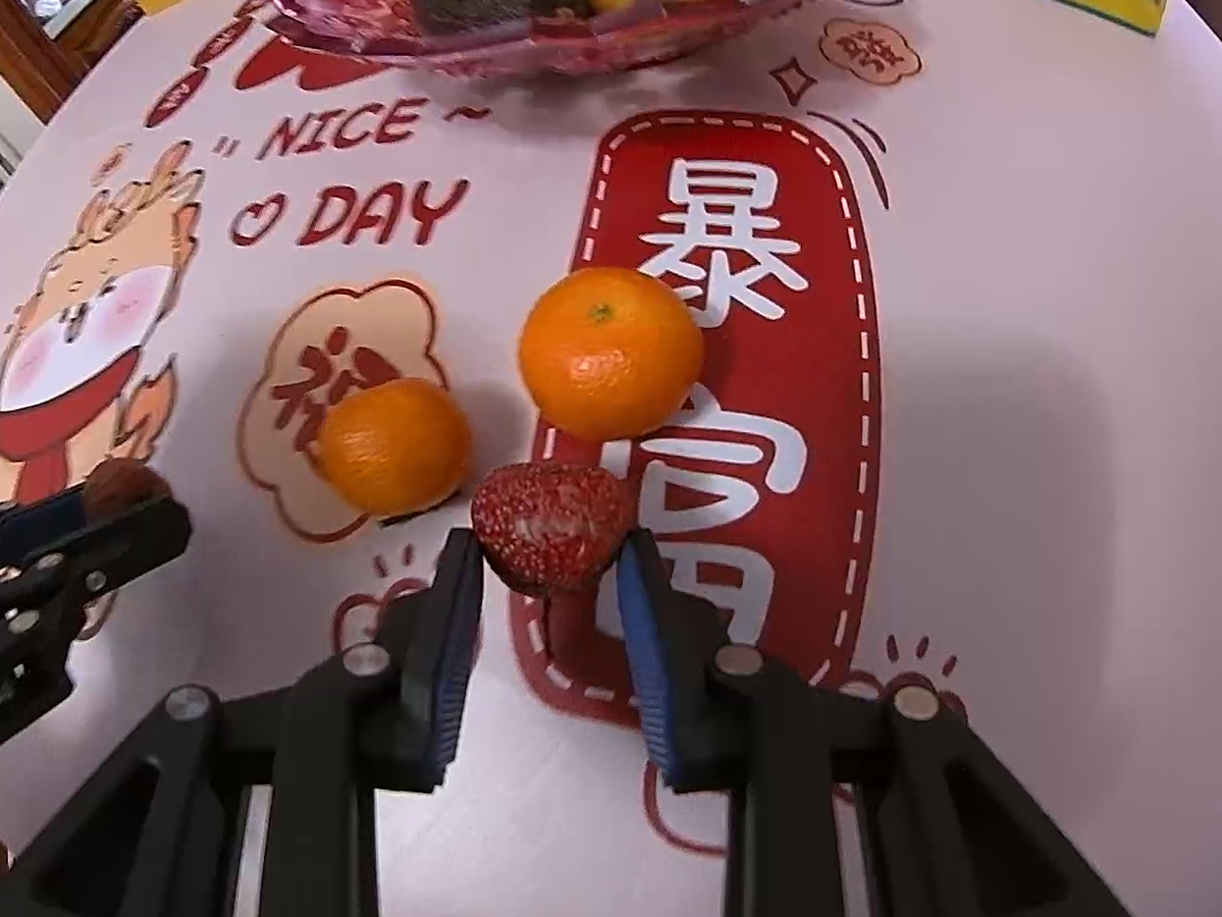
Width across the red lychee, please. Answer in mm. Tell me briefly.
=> Approximately 32 millimeters.
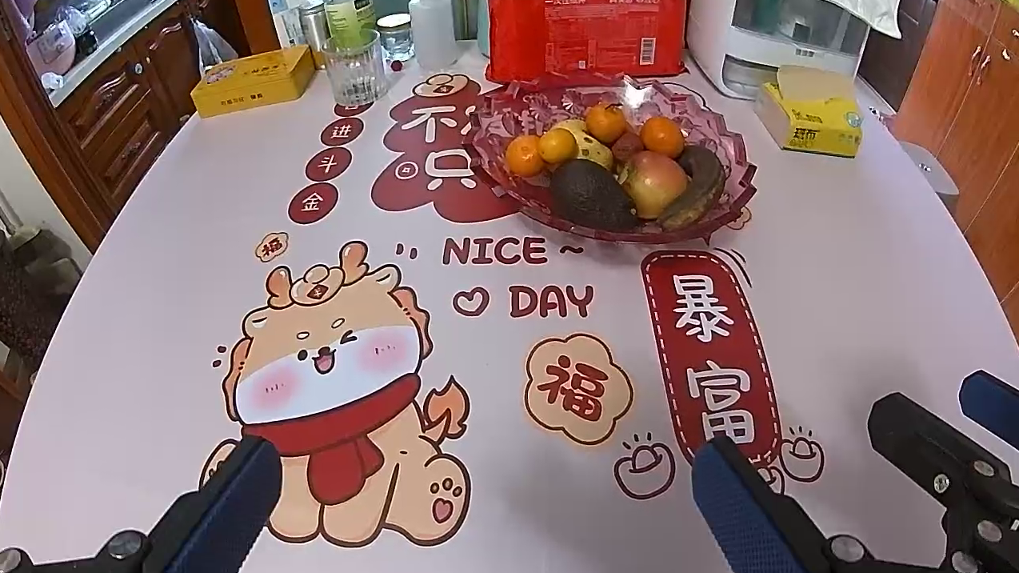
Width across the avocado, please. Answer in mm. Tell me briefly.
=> Approximately 74 millimeters.
